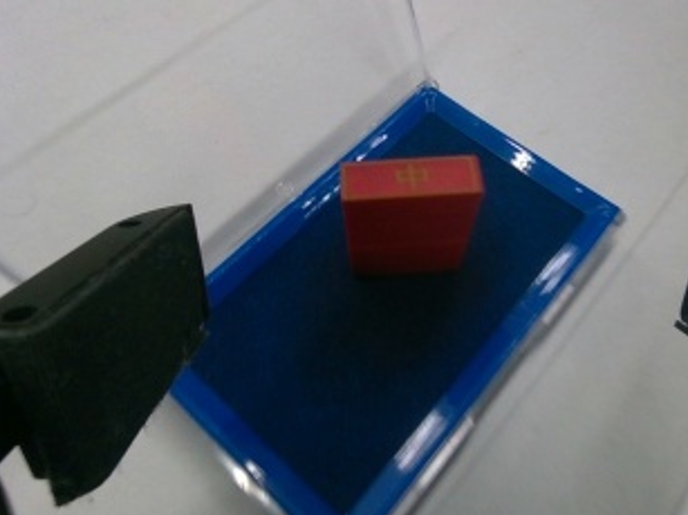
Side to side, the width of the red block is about 0.031 m.
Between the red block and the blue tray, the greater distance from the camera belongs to the blue tray.
